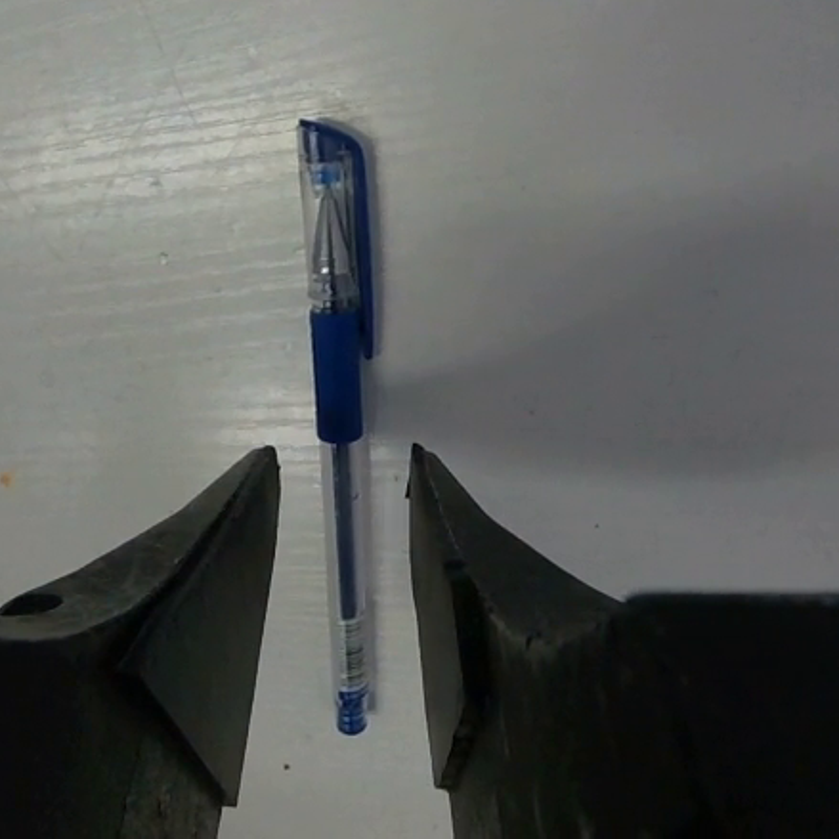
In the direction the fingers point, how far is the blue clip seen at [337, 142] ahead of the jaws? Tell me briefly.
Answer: Close to 0.051 meters.
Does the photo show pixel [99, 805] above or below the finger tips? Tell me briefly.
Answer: Pixel [99, 805] appears below the finger tips in the photo.
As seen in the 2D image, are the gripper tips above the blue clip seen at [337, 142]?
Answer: No.
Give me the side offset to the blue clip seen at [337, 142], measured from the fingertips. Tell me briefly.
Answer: That's 0.001 meters left.
